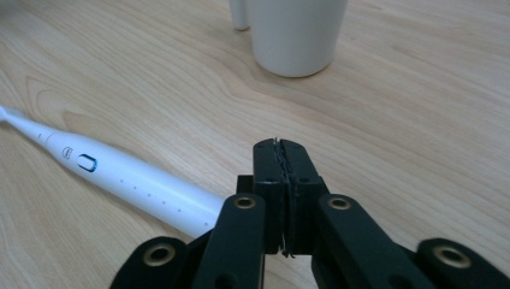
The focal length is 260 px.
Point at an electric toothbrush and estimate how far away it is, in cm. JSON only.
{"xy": [183, 205], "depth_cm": 13.3}
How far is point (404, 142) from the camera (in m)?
0.174
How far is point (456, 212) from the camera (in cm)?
14.6
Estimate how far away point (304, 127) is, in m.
0.187
